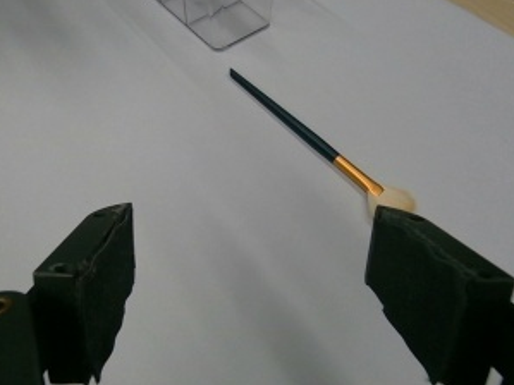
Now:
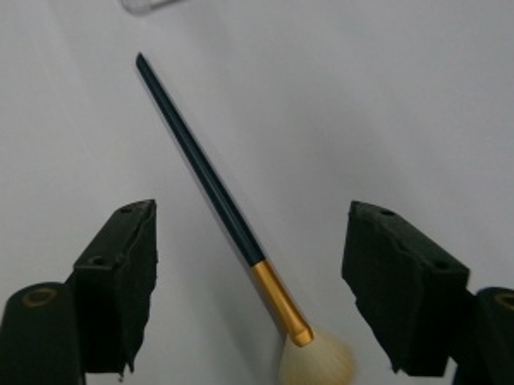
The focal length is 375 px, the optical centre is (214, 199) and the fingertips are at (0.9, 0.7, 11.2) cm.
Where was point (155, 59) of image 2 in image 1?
[241, 72]
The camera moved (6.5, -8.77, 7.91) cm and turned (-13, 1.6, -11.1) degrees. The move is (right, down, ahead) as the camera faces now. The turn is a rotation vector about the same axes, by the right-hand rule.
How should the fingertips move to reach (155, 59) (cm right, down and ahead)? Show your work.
Match in image 1: (241, 72)
Lens distortion: small
Without the rotation = (241, 72) rotated by (13, -1.6, 11.1) degrees = (268, -24)
Disparity in x = 268 - 155 = 113 px
Pixels from centre = 268 - 214 = 54 px
Depth = (focal length * move right - pixels from centre * move ahead) / disparity = (375 * 6.5 - 54 * 7.91) / 113 = (2437.5 - 427.14) / 113 = 2010.36 / 113 = 17.8 cm
Right of the camera = (x - centre x) * depth / focal length = (155 - 214) * 17.8 / 375 = -2.8 cm
Down from the camera = (y - centre y) * depth / focal length = (59 - 199) * 17.8 / 375 = -6.6 cm
Offset = (right, down, depth) - fingertips = (-2.8, -6.6, 17.8) - (0.9, 0.7, 11.2) = (-3.7, -7.3, 6.6) cm
Would the fingertips close on that exact spot? no
